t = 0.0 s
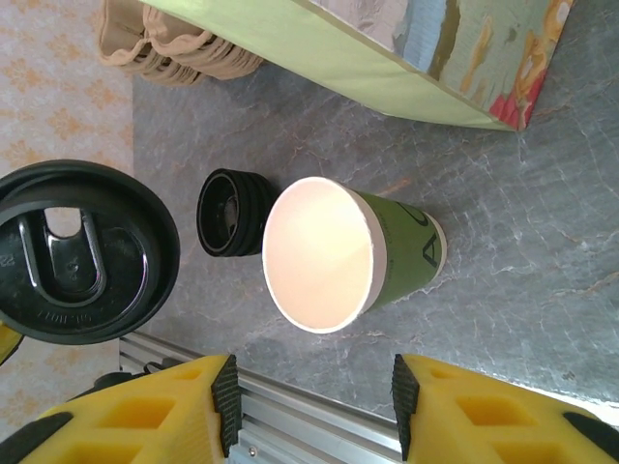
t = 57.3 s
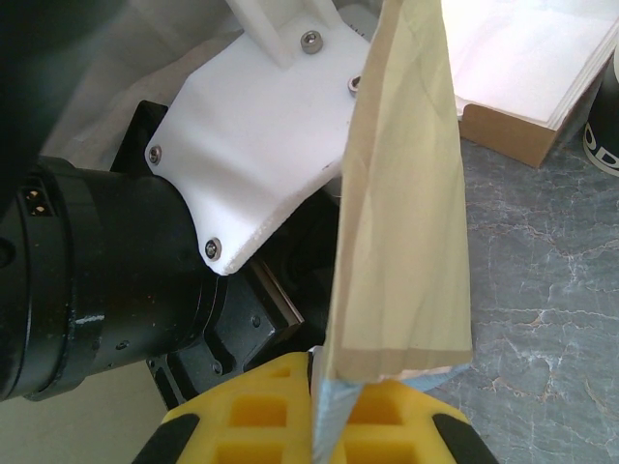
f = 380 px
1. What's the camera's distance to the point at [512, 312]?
Roughly 0.271 m from the viewpoint.
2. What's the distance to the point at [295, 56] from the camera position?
That's 0.100 m.
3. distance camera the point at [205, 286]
Approximately 0.108 m.
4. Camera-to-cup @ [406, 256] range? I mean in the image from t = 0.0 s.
0.217 m, roughly.
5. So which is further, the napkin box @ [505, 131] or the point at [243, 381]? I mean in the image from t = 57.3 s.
The farther one is the napkin box @ [505, 131].
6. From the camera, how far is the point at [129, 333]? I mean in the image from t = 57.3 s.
0.095 m from the camera.
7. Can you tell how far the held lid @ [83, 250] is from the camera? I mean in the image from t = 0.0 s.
The depth is 0.165 m.
